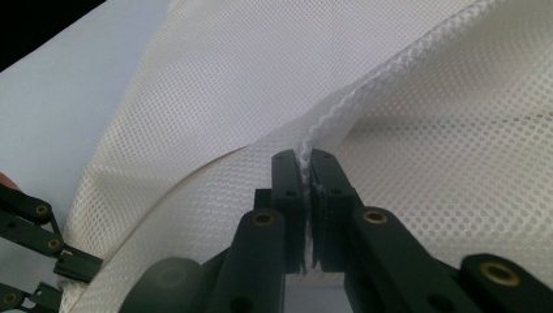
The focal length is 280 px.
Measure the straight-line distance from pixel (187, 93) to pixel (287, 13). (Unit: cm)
Around 13.4cm.
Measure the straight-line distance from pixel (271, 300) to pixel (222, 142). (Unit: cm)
Around 19.8cm.
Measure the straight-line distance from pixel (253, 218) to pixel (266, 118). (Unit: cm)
Around 17.4cm.
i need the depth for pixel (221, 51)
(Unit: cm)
Around 29.1cm.
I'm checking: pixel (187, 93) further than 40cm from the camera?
Nope.
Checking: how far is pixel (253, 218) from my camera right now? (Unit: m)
Around 0.072m.
